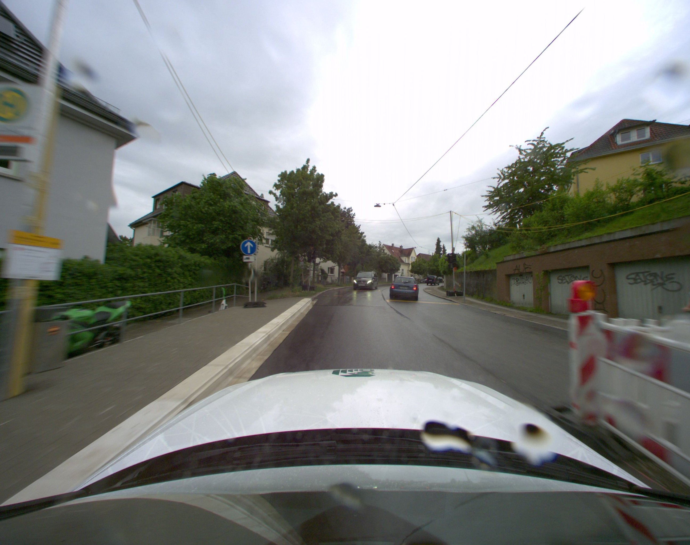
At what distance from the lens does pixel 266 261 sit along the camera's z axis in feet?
81.6

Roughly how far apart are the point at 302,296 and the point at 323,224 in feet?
14.4

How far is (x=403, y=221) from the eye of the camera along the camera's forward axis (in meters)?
18.7

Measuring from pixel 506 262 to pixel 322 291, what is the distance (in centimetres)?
1192

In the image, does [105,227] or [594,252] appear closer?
[105,227]

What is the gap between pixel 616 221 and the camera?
35.3ft

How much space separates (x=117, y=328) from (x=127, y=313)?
0.34 meters

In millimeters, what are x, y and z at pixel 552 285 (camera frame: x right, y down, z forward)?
(9266, 679, 11805)

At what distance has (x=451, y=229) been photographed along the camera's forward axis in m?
18.2

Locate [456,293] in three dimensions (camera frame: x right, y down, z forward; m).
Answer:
(7.53, 1.57, 18.18)

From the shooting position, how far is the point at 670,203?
30.6 ft

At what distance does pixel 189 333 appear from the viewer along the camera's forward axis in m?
5.53

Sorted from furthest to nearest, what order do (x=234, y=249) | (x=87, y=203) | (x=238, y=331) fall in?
1. (x=234, y=249)
2. (x=87, y=203)
3. (x=238, y=331)

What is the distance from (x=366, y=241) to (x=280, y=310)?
2946 centimetres

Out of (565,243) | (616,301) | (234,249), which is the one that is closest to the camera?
(616,301)

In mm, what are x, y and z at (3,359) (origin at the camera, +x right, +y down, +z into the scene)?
(-4152, 1041, 3095)

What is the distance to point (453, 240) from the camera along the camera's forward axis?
1828 centimetres

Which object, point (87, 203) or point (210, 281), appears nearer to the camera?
point (87, 203)

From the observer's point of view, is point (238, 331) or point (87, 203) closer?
point (238, 331)

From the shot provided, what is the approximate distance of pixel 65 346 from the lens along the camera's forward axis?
3.08 meters

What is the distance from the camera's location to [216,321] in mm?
6903

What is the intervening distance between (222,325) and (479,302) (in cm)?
1393

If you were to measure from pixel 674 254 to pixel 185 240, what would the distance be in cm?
1976
